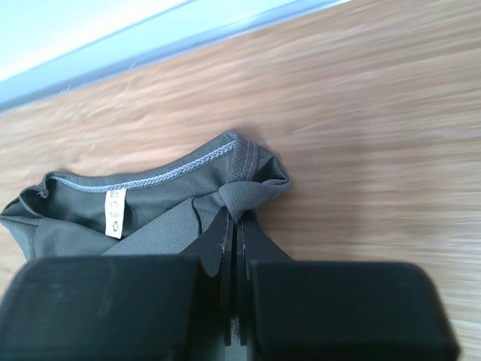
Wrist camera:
**Find: distance between gripper tips and the collar at (x=180, y=167). Measure in centimetres. Format: JSON**
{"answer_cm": 4.0}

